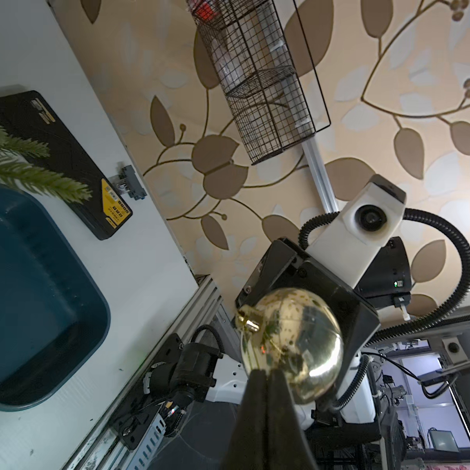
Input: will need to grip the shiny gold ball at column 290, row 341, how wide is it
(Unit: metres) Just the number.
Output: 0.054
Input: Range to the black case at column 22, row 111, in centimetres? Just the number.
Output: 41.6
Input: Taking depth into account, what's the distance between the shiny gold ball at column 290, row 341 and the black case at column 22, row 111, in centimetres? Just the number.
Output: 54.6
